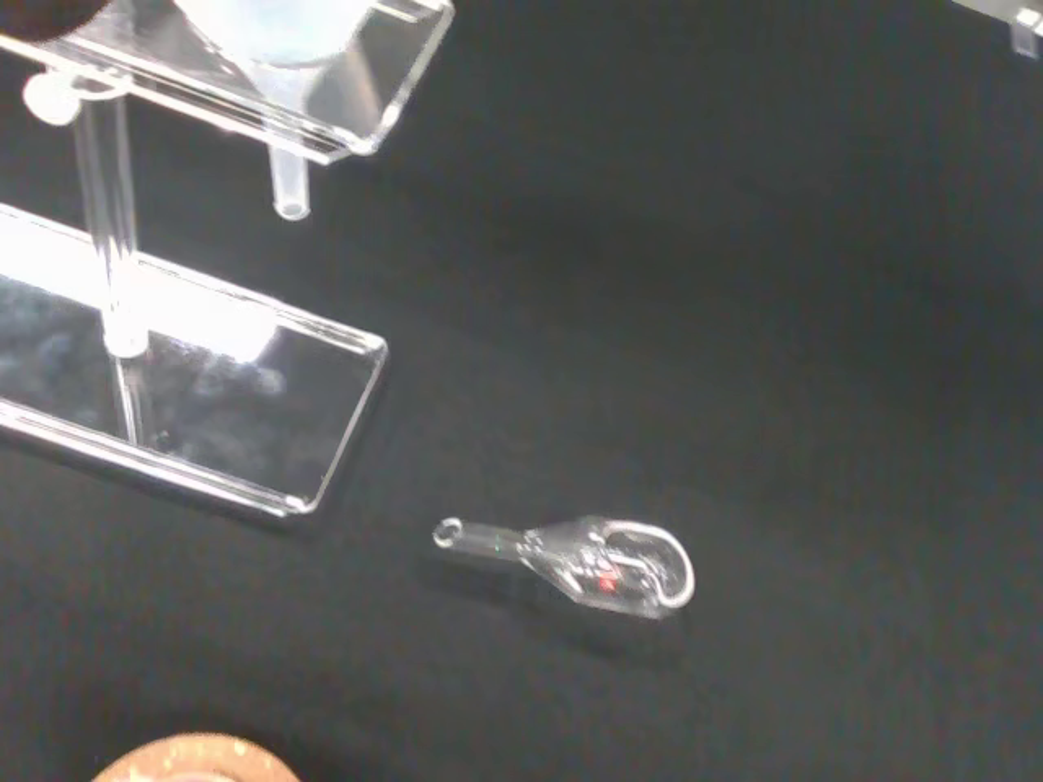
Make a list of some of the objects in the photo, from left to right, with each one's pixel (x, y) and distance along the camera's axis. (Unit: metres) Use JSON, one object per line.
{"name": "clear plastic object", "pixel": [96, 111], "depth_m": 0.314}
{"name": "clear acrylic stand", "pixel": [113, 352], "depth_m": 0.414}
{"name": "clear plastic object", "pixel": [638, 569], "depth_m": 0.407}

